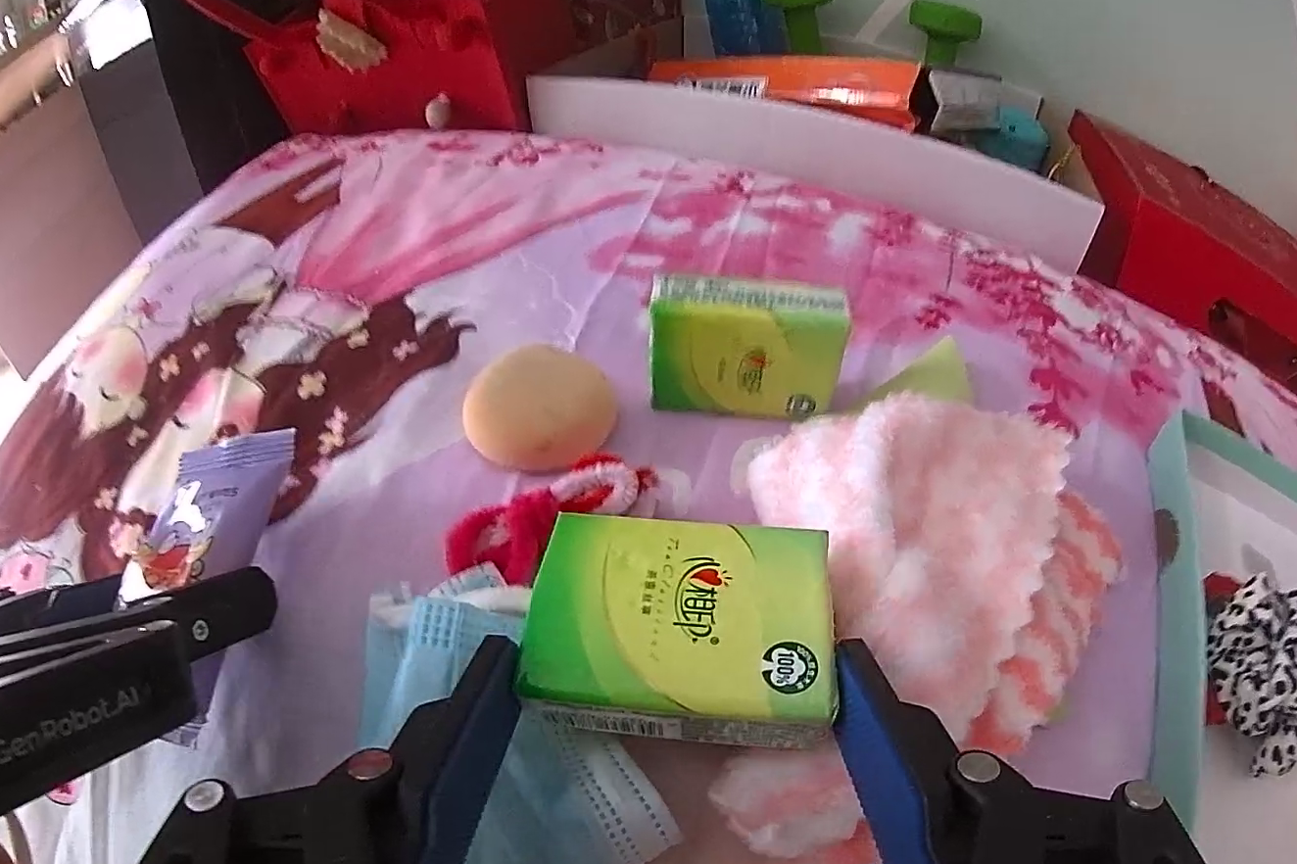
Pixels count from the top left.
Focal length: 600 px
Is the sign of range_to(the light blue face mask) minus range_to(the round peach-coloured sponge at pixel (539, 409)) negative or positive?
Negative.

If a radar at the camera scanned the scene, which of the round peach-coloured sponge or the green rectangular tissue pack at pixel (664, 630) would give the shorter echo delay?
The green rectangular tissue pack.

